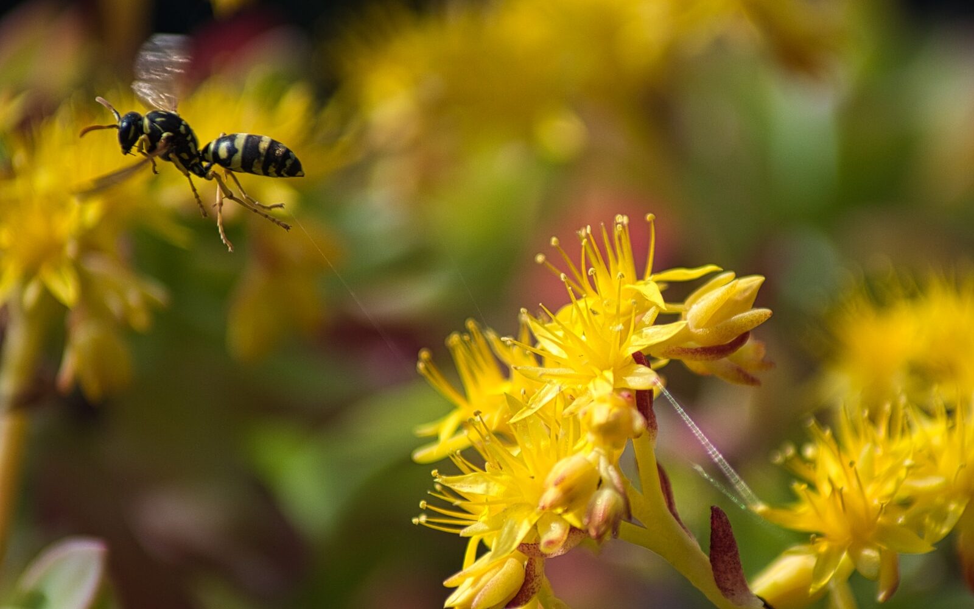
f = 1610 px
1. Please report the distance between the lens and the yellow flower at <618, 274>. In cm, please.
7.5 cm
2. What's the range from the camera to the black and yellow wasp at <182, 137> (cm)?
7.8 cm
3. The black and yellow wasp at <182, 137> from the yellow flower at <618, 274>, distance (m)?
0.022 m
